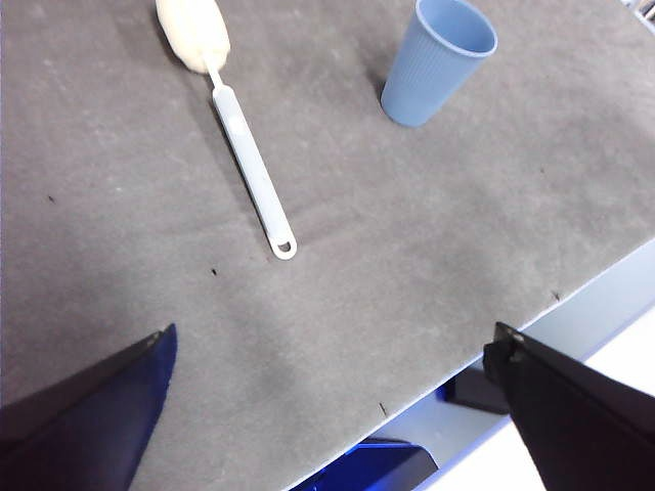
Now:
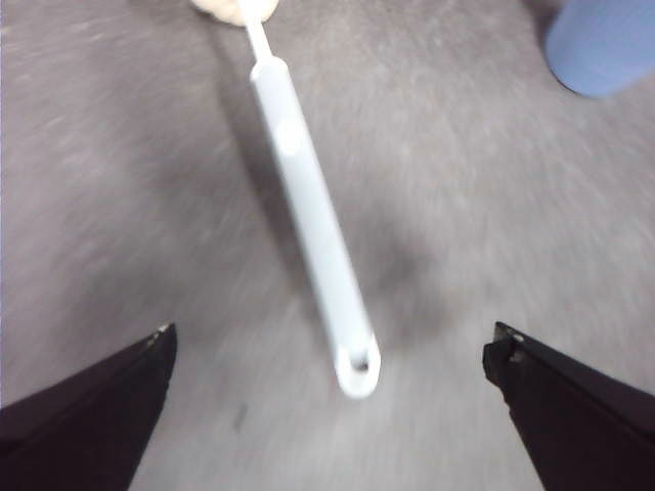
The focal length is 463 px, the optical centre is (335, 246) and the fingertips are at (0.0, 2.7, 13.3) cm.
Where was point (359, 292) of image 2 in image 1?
[282, 210]
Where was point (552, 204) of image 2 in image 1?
[389, 177]
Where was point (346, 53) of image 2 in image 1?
[266, 93]
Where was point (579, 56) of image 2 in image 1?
[398, 102]
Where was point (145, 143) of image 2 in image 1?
[145, 128]
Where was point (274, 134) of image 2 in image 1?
[228, 123]
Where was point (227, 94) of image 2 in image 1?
[194, 107]
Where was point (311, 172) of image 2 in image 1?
[251, 144]
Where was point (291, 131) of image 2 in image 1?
[238, 122]
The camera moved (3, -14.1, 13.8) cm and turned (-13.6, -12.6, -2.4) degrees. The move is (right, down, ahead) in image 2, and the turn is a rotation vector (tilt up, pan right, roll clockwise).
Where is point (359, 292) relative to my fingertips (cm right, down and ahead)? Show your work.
Same point in image 1: (282, 210)
Lens distortion: small
Without the rotation = (282, 210) rotated by (13.6, 12.6, 2.4) degrees = (389, 95)
Disparity in y = 95 - 292 = -197 px
Pixels from centre = 95 - 246 = -151 px
Depth = (focal length · move down - pixels from centre · move ahead) / disparity = (463 · (-14.1) - (-151) · 13.8) / (-197) = (-6528.3 - (-2083.8)) / (-197) = -4444.5 / (-197) = 22.6 cm
Right of the camera = (x - centre x) · depth / focal length = (359 - 335) · 22.6 / 463 = 1.2 cm
Down from the camera = (y - centre y) · depth / focal length = (292 - 246) · 22.6 / 463 = 2.2 cm
From the fingertips = (right, down, depth) - fingertips = (1.2, 2.2, 22.6) - (0.0, 2.7, 13.3) = (1.2, -0.5, 9.3) cm
Between the fingers? no
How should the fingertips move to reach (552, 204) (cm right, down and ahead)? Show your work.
Same point in image 1: (389, 177)
Lens distortion: small
Without the rotation = (389, 177) rotated by (13.6, 12.6, 2.4) degrees = (511, 55)
Disparity in y = 55 - 204 = -149 px
Pixels from centre = 55 - 246 = -191 px
Depth = (focal length · move down - pixels from centre · move ahead) / disparity = (463 · (-14.1) - (-191) · 13.8) / (-149) = (-6528.3 - (-2635.8)) / (-149) = -3892.5 / (-149) = 26.1 cm
Right of the camera = (x - centre x) · depth / focal length = (552 - 335) · 26.1 / 463 = 12.2 cm
Down from the camera = (y - centre y) · depth / focal length = (204 - 246) · 26.1 / 463 = -2.4 cm
From the fingertips = (right, down, depth) - fingertips = (12.2, -2.4, 26.1) - (0.0, 2.7, 13.3) = (12.2, -5.1, 12.8) cm
Between the fingers? no
